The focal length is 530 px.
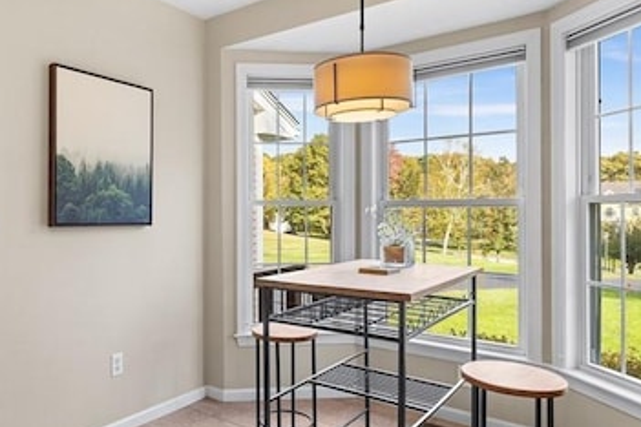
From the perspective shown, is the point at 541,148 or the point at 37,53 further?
the point at 541,148

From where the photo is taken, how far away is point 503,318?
3.39 m

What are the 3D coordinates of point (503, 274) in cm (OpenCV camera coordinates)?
(102, 36, 336)

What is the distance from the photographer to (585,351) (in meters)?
3.07

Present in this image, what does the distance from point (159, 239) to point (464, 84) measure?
2.12 meters

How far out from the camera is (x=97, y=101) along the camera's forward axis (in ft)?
8.97

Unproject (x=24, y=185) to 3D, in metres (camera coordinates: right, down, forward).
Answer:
(-1.45, -0.14, 2.39)

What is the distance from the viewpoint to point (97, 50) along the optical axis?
2796 mm

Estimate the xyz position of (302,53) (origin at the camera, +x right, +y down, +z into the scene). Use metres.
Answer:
(-0.15, -1.10, 3.70)

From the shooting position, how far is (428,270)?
8.52ft

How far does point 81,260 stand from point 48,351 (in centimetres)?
50

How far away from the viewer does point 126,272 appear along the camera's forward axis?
2964 mm

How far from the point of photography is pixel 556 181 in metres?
3.12

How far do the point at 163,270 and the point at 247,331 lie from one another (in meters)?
0.73

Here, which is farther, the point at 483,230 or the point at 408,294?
the point at 483,230

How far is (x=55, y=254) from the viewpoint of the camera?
8.34ft

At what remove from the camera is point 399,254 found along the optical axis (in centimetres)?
268

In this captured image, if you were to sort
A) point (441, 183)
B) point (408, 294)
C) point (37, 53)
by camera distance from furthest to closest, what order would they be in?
1. point (441, 183)
2. point (37, 53)
3. point (408, 294)

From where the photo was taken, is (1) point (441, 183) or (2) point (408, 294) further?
(1) point (441, 183)

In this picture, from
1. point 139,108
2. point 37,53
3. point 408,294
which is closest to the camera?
point 408,294

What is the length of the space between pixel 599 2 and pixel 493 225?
1257 millimetres

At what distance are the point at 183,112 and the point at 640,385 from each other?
9.30 ft

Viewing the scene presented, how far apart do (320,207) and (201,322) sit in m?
1.15
